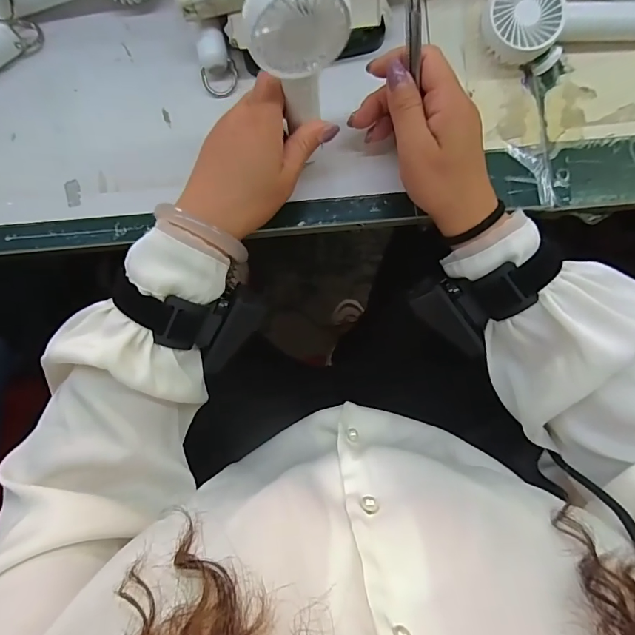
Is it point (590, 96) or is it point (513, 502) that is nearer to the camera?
point (513, 502)

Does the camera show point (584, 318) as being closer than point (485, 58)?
Yes

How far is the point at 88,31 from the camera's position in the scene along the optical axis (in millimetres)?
362

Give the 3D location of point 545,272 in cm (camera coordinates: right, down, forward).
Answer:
(15.6, -3.1, 30.9)

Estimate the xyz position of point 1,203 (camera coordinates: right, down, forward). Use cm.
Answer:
(-27.5, -9.9, 35.0)

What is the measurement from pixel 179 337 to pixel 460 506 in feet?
0.645

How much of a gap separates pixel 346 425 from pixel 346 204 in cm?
17.6

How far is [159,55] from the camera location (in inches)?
14.15

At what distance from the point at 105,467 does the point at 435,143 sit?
0.967ft

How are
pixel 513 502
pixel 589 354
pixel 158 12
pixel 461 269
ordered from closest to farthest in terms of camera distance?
pixel 513 502 → pixel 589 354 → pixel 461 269 → pixel 158 12

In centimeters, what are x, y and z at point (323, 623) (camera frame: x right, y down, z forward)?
(0.2, 12.6, 18.1)

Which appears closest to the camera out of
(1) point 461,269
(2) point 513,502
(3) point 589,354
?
(2) point 513,502

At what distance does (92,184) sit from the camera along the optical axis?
0.352 m

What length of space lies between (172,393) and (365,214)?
0.204m

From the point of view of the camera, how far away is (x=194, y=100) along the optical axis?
35.5 centimetres

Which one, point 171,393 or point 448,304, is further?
point 448,304

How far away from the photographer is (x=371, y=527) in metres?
0.234

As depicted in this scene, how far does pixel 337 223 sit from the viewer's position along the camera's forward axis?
1.154ft

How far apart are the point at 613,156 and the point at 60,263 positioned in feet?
2.398

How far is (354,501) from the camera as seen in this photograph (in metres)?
0.257

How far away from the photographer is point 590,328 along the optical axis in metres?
0.284

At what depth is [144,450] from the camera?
284mm

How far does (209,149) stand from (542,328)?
258mm
